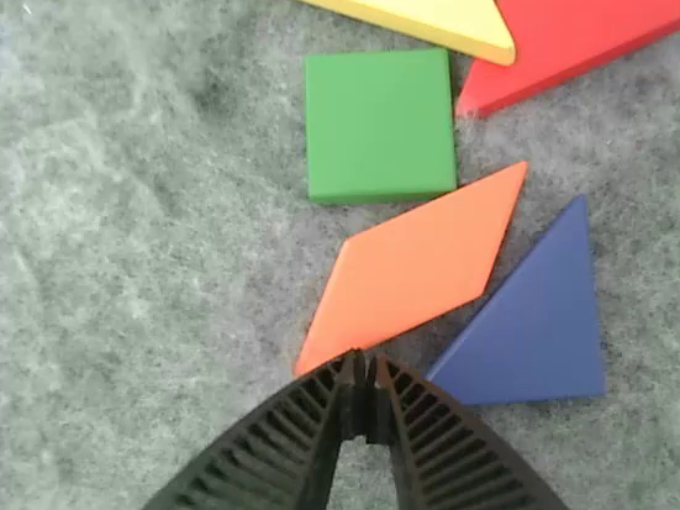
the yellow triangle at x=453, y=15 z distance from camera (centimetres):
14
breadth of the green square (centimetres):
4
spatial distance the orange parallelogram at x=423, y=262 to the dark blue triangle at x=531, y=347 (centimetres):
3
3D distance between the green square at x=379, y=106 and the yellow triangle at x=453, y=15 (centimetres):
3
